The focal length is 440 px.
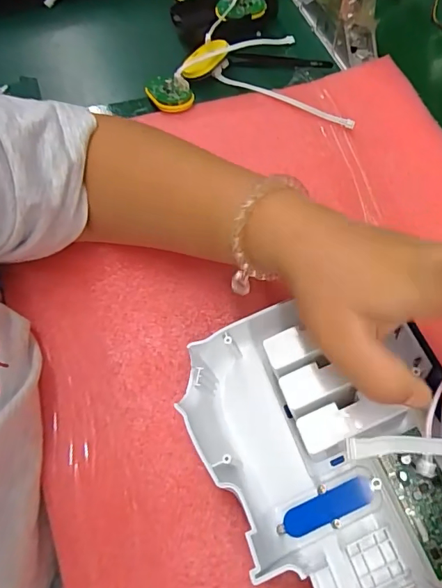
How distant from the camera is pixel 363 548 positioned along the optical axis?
0.25 meters

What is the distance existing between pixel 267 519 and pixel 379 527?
0.06 meters

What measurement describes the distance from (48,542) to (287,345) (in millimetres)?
175

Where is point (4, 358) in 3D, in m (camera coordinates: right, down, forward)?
(-0.117, 0.033, 0.266)

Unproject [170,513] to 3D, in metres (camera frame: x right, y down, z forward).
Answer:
(-0.026, 0.128, 0.278)

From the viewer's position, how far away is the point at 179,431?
0.29 metres

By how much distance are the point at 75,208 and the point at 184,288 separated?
94mm

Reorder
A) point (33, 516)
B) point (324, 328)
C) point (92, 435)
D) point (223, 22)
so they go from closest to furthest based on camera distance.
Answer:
point (324, 328)
point (33, 516)
point (92, 435)
point (223, 22)

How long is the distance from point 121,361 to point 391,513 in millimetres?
192

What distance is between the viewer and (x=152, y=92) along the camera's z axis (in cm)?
41.2

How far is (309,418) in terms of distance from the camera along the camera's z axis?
232 millimetres

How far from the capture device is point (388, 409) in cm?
22.2

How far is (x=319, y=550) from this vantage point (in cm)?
24.7

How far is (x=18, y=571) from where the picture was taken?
248 mm

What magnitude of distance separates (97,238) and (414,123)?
0.950 feet

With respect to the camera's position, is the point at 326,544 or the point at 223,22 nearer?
the point at 326,544

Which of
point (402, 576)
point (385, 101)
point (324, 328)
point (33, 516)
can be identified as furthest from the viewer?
point (385, 101)

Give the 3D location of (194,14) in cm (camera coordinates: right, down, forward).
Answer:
(-2.4, -28.9, 43.8)

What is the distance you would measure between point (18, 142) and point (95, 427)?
17.7 centimetres

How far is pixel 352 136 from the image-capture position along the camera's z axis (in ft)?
1.25

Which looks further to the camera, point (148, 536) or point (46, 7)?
point (46, 7)

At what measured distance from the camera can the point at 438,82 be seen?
0.54m

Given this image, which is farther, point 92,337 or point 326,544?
point 92,337
